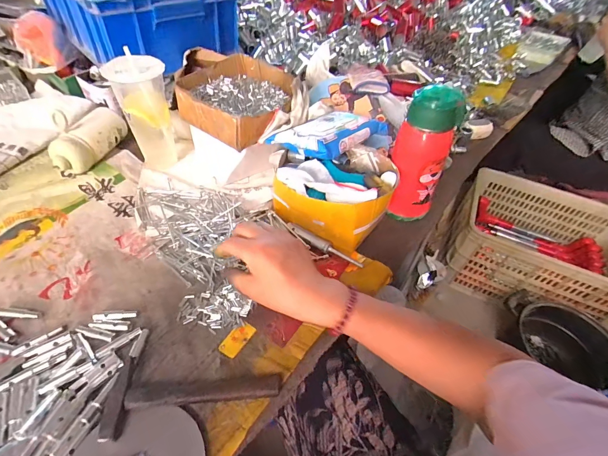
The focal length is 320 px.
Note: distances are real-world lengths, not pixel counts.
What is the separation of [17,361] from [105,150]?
1.258 feet

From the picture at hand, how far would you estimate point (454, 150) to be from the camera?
2.207ft

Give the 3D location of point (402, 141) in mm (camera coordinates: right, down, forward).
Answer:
(147, -129, 479)

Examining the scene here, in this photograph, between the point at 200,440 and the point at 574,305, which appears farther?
the point at 574,305

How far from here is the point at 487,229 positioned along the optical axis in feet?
4.27

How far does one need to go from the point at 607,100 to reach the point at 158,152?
1401mm

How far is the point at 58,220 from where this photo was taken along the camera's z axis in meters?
0.52

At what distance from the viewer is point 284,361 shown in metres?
0.38

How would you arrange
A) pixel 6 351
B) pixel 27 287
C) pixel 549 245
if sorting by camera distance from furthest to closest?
pixel 549 245, pixel 27 287, pixel 6 351

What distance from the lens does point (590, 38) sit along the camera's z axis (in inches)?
47.21

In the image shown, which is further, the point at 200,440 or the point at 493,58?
the point at 493,58

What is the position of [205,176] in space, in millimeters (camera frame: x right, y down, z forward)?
(-190, -98, 619)

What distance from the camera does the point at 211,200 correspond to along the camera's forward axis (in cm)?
55.5

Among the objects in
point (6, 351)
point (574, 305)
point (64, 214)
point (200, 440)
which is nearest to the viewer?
point (200, 440)

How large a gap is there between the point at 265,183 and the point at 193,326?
0.28 metres

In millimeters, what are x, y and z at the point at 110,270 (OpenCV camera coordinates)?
(-276, 60, 460)

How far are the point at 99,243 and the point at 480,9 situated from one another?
1348 millimetres

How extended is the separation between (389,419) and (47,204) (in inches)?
25.44

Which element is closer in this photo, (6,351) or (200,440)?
(200,440)

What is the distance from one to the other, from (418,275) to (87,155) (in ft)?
2.88

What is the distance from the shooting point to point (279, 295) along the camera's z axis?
355 millimetres

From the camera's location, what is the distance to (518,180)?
1.12m

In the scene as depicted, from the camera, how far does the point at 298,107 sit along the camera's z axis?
20.62 inches
